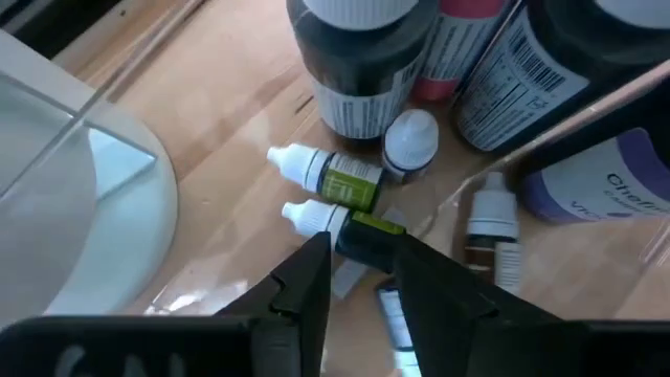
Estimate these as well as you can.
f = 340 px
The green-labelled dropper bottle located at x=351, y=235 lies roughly two centimetres from the fingertips.
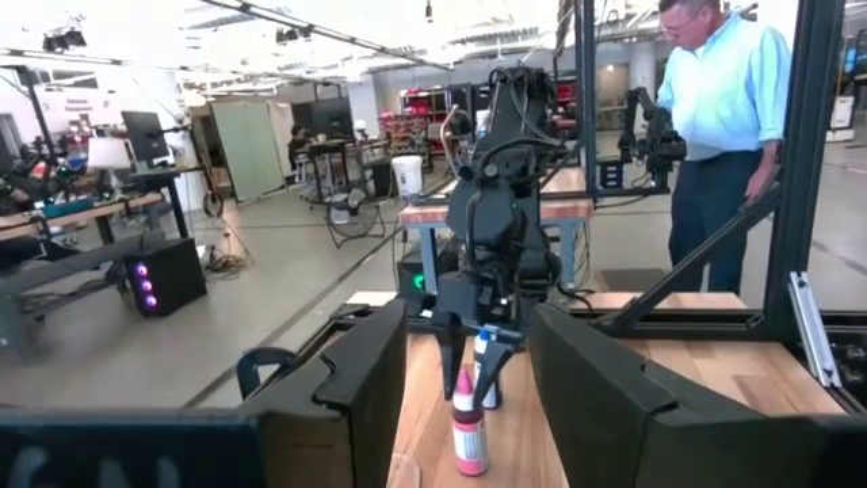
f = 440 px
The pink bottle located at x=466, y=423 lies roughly thirty-nine centimetres from the fingertips.
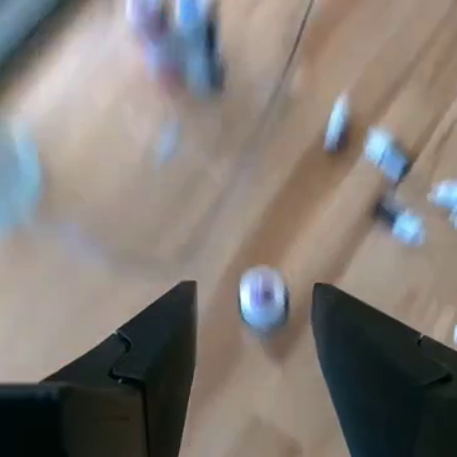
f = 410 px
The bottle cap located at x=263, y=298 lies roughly twenty-four centimetres from the fingertips.
